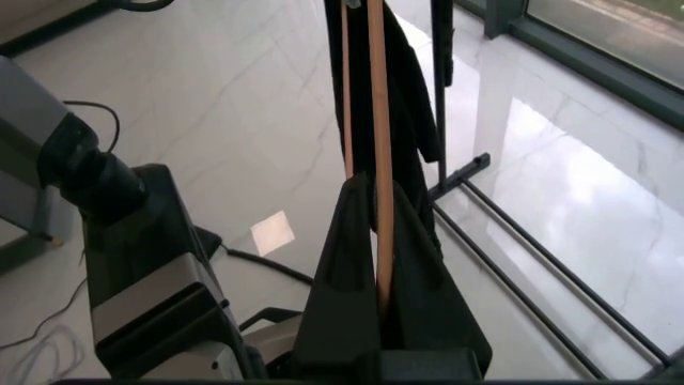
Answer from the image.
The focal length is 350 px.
(1) I need to know which of the spot at [111, 194] and the spot at [283, 337] is farther from the camera.
Solution: The spot at [283, 337].
(2) I want to know how far the spot at [89, 137] is from the camera. Give it in centimetres.
Solution: About 43.6 centimeters.
(3) How far do you reckon the spot at [283, 337] is from the spot at [50, 169] in centimetres?
Solution: About 57.6 centimeters.
(4) What's the range from the camera to the spot at [283, 318] in centimetres?
Solution: About 86.9 centimeters.
(5) Estimate the true distance between the spot at [165, 178] and the spot at [89, 137]. Give it in centimetres.
Solution: About 13.1 centimeters.
(6) Using depth, how far is the spot at [84, 181] from the spot at [283, 318] in centimetres?
Solution: About 57.2 centimeters.
(7) What's the depth of the spot at [165, 178] in this frame in centimetres?
Solution: About 55.1 centimeters.
